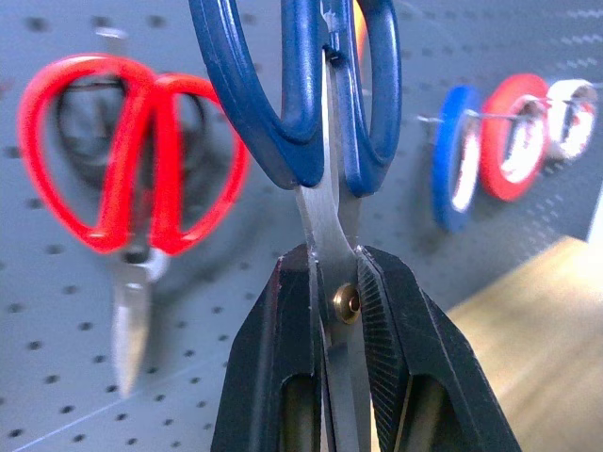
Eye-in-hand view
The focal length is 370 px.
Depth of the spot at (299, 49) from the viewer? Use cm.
9.1 cm

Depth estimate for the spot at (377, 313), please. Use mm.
76 mm

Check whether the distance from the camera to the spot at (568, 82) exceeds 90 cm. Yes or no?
no

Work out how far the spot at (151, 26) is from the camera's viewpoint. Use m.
0.179 m

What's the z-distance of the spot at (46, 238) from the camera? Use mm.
187 mm

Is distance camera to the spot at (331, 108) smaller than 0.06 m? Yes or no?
no

